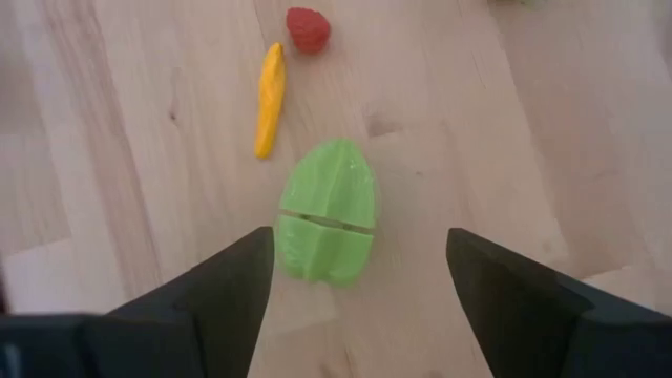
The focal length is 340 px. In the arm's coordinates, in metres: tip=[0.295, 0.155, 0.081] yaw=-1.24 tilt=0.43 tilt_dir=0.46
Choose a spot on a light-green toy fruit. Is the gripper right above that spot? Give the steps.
Light-green toy fruit: at (326, 225)
Spot straight below the gripper: (363, 232)
Error right in the picture ≈ -0.018 m
Error up in the picture ≈ 0.003 m
Picture right, in the arm's axes = (cos(yaw), sin(yaw)) = (cos(-1.24), sin(-1.24)) = (0.325, -0.946)
Picture up, in the arm's axes = (-sin(yaw), cos(yaw)) = (0.946, 0.325)
Move = error right × picture right + error up × picture up = -0.018 × (0.325, -0.946) + 0.003 × (0.946, 0.325) = (-0.003, 0.018) m
Goal = tip + move = (0.295, 0.155) + (-0.003, 0.018) = (0.292, 0.173) m
Distance to move = √((-0.003)² + 0.018²) = 0.018 m
Lined up (within 0.02 m)? 0.018 < 0.02, so yes
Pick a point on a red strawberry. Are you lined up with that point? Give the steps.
Red strawberry: at (309, 26)
Spot straight below the gripper: (363, 232)
Error right in the picture ≈ -0.030 m
Error up in the picture ≈ 0.113 m
Picture right, in the arm's axes = (cos(yaw), sin(yaw)) = (cos(-1.24), sin(-1.24)) = (0.325, -0.946)
Picture up, in the arm's axes = (-sin(yaw), cos(yaw)) = (0.946, 0.325)
Move = error right × picture right + error up × picture up = -0.030 × (0.325, -0.946) + 0.113 × (0.946, 0.325) = (0.097, 0.065) m
Goal = tip + move = (0.295, 0.155) + (0.097, 0.065) = (0.392, 0.220) m
Distance to move = √(0.097² + 0.065²) = 0.117 m
Lined up (within 0.02 m)? 0.117 ≥ 0.02, so no
